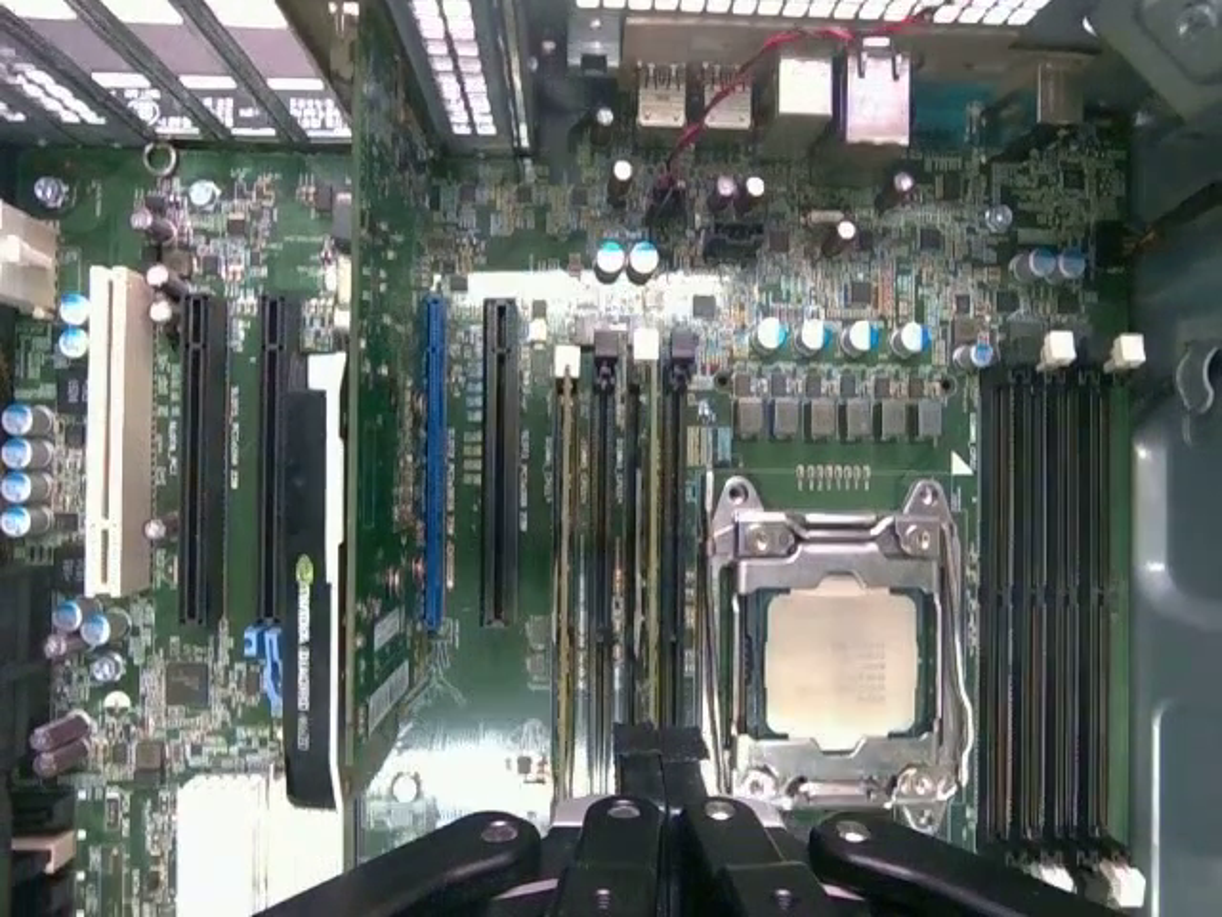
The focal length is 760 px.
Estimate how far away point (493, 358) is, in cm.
20.7
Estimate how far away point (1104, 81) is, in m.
0.208
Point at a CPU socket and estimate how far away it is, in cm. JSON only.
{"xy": [842, 631], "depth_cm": 21.1}
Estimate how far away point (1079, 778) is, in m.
0.219
